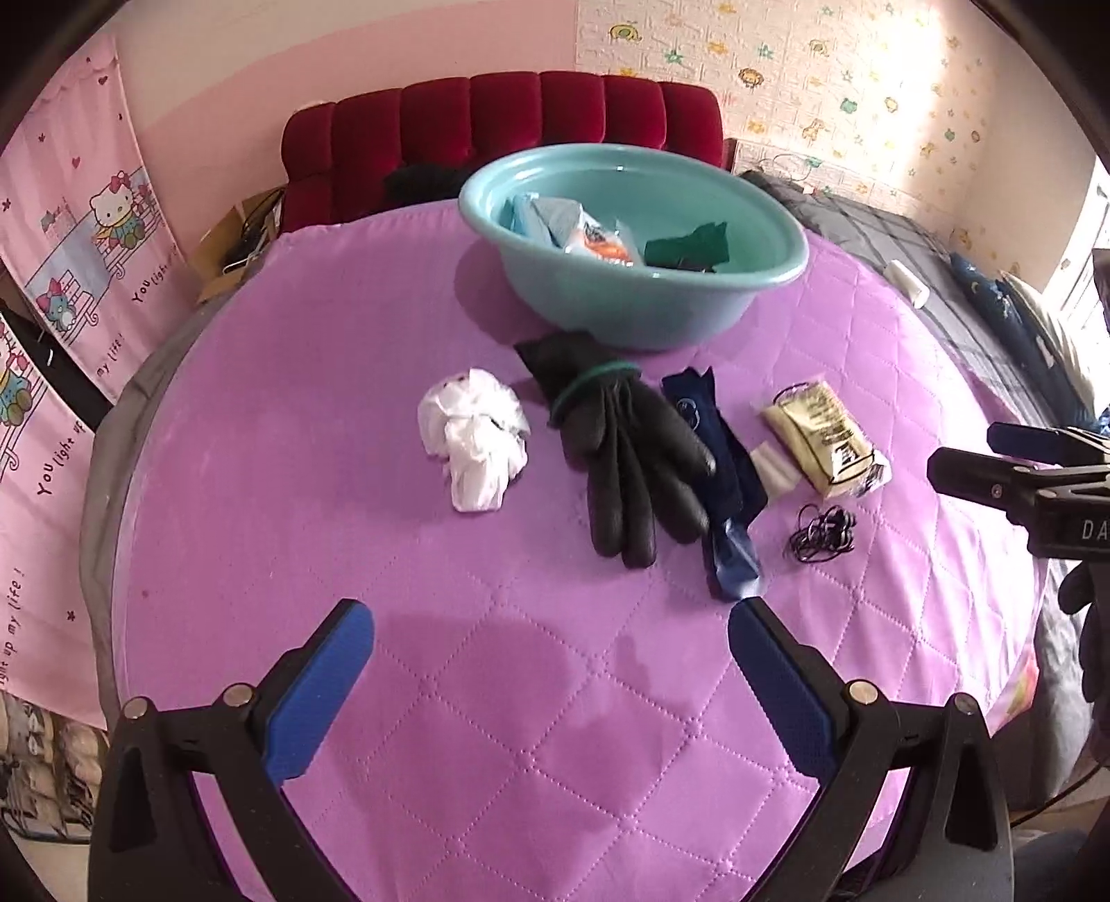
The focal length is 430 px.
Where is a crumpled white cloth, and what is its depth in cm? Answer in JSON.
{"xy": [476, 438], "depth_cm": 21.4}
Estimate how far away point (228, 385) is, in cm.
28.2
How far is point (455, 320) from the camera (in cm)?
32.0
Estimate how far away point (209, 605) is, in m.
0.197
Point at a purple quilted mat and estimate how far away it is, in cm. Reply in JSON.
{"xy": [486, 694], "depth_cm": 18.9}
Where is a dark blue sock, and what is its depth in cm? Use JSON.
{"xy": [722, 500], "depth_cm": 22.2}
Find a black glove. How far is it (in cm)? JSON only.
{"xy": [625, 452], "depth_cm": 23.0}
